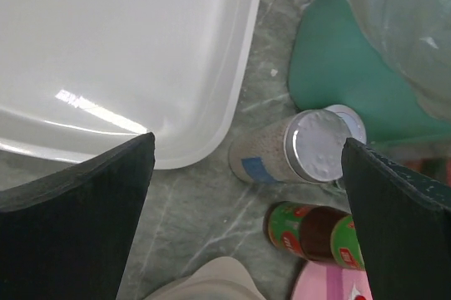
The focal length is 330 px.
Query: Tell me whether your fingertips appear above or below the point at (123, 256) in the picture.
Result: Above
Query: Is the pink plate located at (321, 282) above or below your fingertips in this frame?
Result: Below
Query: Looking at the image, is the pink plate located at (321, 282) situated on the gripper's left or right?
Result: Right
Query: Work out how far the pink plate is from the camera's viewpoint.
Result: 37.8 centimetres
